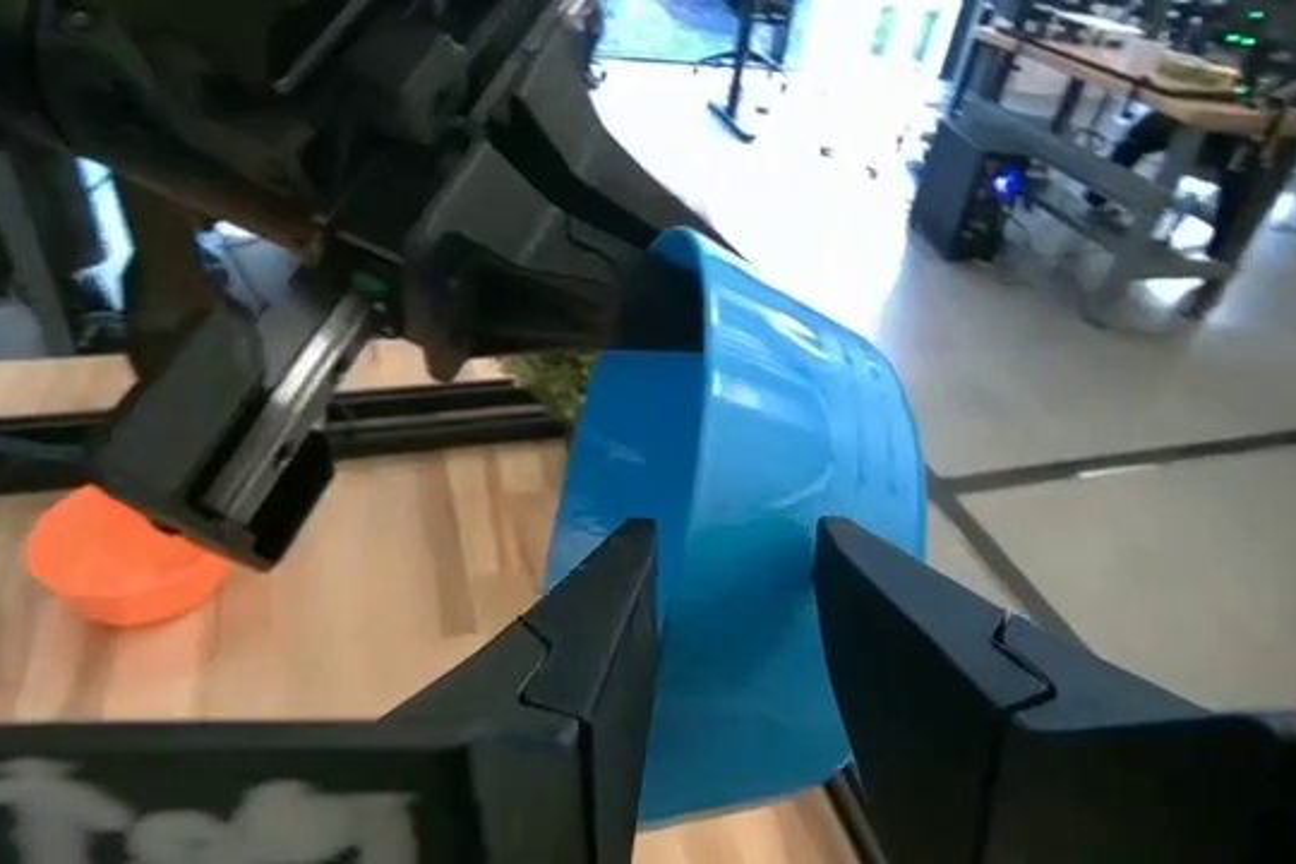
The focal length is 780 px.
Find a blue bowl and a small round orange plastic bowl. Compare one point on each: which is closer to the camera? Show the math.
Blue bowl: pixel (745, 440), depth ≈ 10.8 cm
Small round orange plastic bowl: pixel (121, 567), depth ≈ 50.9 cm
Depths: 10.8 < 50.9
Closer to the camera: blue bowl
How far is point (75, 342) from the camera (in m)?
1.555
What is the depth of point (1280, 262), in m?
3.969
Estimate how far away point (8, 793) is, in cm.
3.5
